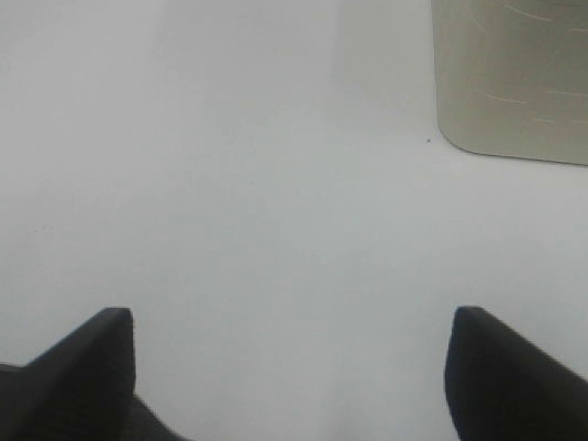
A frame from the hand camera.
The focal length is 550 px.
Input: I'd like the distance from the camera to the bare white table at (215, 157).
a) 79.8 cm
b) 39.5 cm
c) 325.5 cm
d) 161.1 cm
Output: b
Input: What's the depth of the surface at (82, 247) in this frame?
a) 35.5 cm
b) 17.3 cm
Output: a
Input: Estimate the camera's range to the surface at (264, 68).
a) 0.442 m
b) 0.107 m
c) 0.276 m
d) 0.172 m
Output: a
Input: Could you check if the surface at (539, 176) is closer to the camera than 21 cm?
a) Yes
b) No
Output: b
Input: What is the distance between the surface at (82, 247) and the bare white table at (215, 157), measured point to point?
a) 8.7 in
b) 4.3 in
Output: b
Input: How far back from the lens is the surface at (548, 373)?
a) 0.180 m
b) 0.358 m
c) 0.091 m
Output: c
